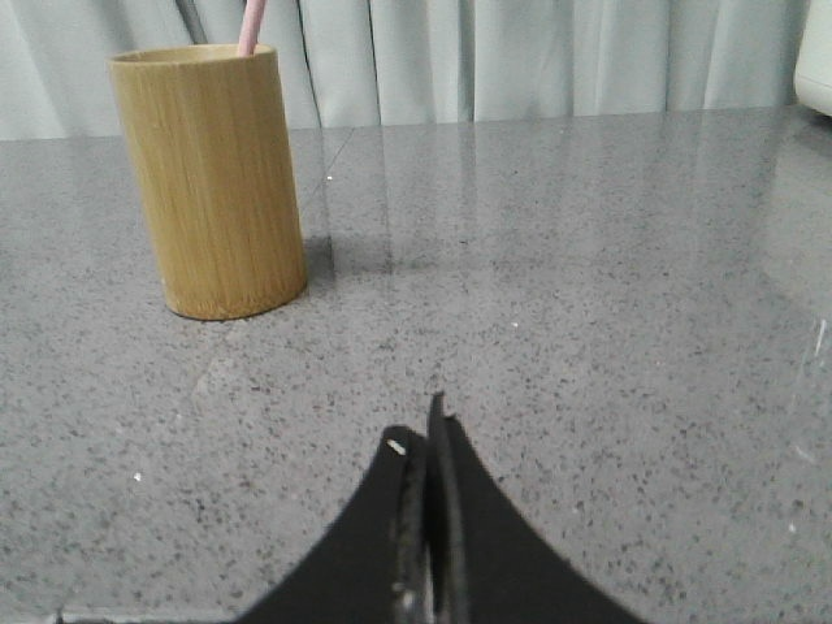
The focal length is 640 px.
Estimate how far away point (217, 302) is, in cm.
33.9
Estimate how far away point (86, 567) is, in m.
0.206
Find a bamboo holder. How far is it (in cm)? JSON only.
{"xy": [200, 107], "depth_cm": 29.5}
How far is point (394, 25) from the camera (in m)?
0.700
